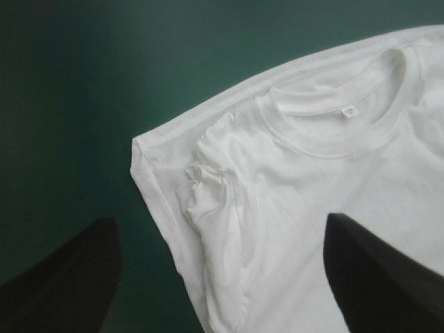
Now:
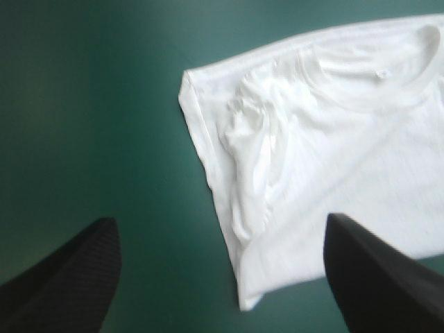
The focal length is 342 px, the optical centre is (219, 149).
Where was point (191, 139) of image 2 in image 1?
[151, 216]
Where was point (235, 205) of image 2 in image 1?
[209, 295]
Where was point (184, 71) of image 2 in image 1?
[133, 139]
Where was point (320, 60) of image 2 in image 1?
[280, 103]
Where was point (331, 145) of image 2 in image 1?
[305, 202]
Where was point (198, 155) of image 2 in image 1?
[162, 235]
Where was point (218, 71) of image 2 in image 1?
[170, 133]
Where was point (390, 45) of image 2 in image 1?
[354, 76]
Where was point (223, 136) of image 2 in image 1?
[186, 211]
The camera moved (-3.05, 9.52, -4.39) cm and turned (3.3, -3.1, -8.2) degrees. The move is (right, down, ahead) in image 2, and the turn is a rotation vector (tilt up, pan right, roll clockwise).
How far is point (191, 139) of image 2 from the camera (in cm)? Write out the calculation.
In image 1: (151, 216)
Lens distortion: small
Without the rotation = (151, 216) rotated by (-3.3, 3.1, 8.2) degrees = (159, 227)
Parallax in y = 227 - 139 = 88 px
Pixels from centre = 227 - 149 = 78 px
Depth = (focal length * move down - pixels from centre * move ahead) / parallax = (342 * 9.52 - 78 * (-4.39)) / 88 = (3255.84 - (-342.42)) / 88 = 3598.26 / 88 = 40.9 cm
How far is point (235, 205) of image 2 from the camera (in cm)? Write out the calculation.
In image 1: (209, 295)
Lens distortion: small
Without the rotation = (209, 295) rotated by (-3.3, 3.1, 8.2) degrees = (205, 317)
Parallax in y = 317 - 205 = 112 px
Pixels from centre = 317 - 149 = 168 px
Depth = (focal length * move down - pixels from centre * move ahead) / parallax = (342 * 9.52 - 168 * (-4.39)) / 112 = (3255.84 - (-737.52)) / 112 = 3993.36 / 112 = 35.7 cm
